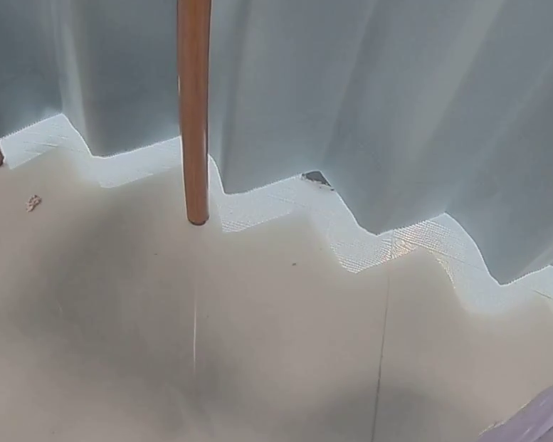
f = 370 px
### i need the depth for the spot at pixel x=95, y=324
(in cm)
35.5 cm, roughly.

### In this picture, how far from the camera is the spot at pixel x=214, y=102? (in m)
Roughly 0.411 m from the viewpoint.

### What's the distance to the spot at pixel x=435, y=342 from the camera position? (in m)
Roughly 0.399 m.

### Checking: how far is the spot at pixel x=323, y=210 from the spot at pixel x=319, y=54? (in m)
Around 0.214 m.

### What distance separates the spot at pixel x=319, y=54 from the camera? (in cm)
Depth: 39.5 cm.

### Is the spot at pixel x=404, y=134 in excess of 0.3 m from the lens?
Yes.

